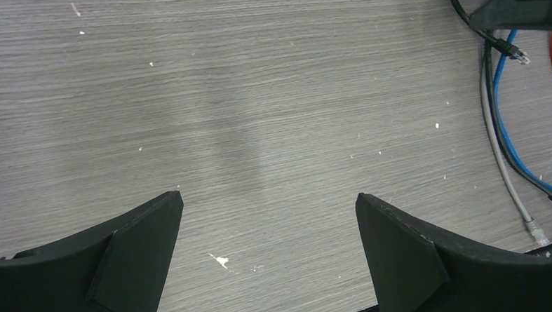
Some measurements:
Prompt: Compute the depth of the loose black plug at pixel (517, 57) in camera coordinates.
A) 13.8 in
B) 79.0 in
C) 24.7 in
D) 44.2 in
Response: A

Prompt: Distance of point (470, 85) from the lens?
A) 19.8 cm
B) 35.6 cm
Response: B

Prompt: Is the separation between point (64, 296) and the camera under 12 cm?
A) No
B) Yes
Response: B

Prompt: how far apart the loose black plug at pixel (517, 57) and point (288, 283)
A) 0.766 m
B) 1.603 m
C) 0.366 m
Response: C

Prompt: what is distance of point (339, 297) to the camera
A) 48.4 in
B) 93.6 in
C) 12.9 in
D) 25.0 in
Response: C

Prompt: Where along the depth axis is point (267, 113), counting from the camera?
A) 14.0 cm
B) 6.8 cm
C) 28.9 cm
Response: C

